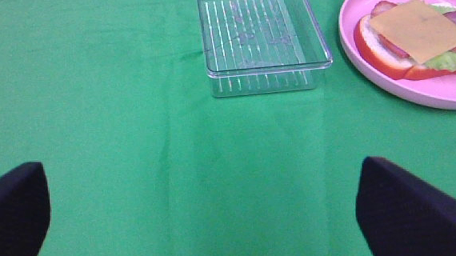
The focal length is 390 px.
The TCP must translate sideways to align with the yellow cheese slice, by 10 inches to the right.
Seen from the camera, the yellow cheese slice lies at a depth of 18 inches.
